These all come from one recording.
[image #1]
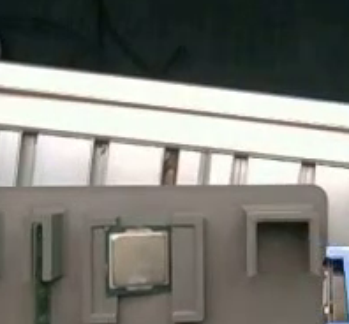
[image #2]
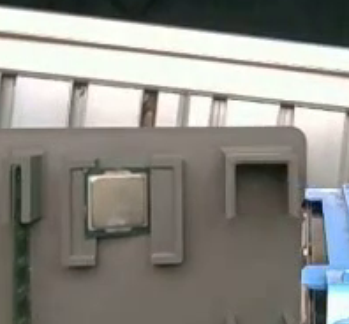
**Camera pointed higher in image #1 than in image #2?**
yes

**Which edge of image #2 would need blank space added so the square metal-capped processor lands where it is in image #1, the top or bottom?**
top

